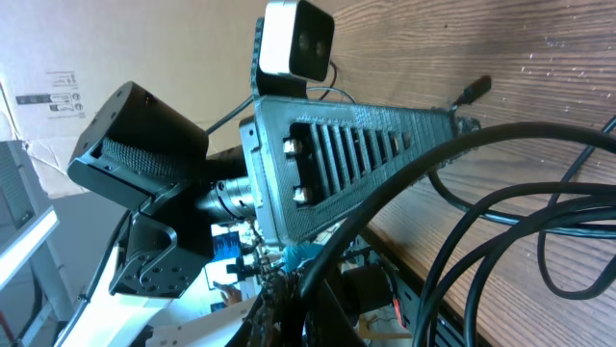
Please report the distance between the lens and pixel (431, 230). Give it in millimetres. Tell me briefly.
Somewhere near 381 millimeters.

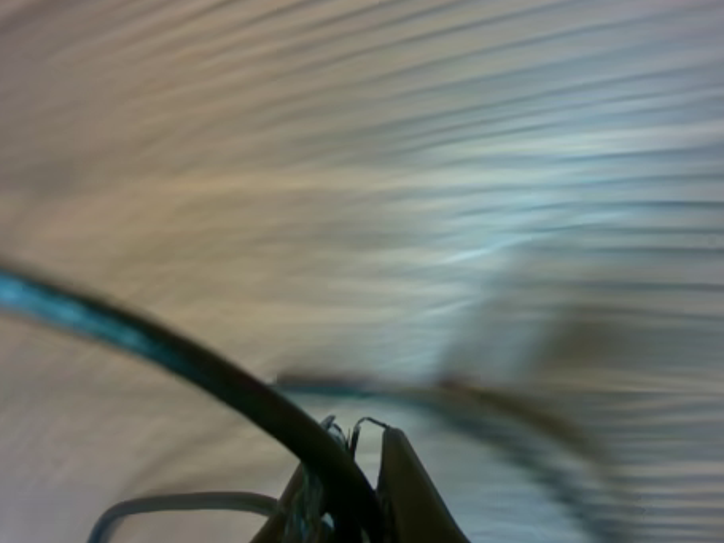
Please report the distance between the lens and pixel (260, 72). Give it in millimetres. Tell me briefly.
Somewhere near 178 millimeters.

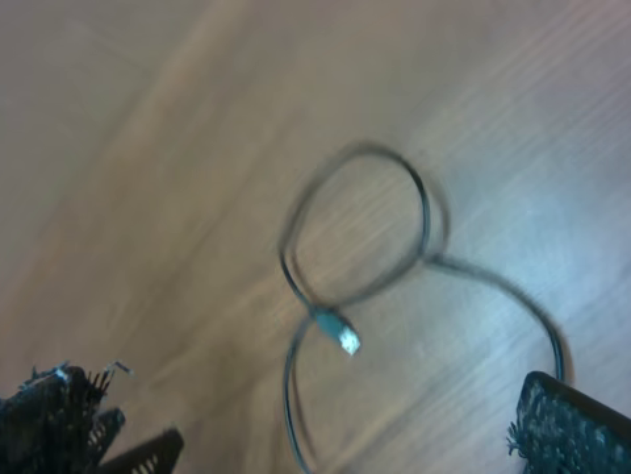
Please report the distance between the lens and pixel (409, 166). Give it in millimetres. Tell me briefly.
Somewhere near 346 millimeters.

